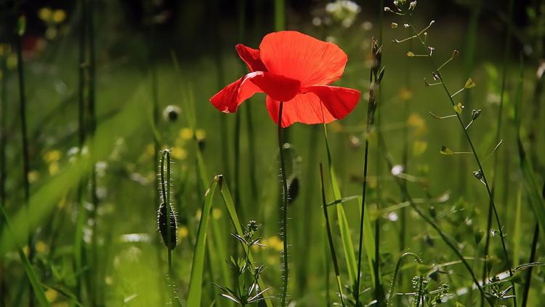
| measured depth of the sunlit grass blade at (x=342, y=219) | 21.4 inches. |
| larger physical object the seed pod at (x=163, y=225) or the poppy petal at (x=315, y=105) | The poppy petal. |
| line length the sunlit grass blade at (x=342, y=219) to the red poppy flower at (x=293, y=79) | 3.4 inches. |
| the red poppy flower estimated length | 2.7 inches. |
| range to the red poppy flower | 19.5 inches. |
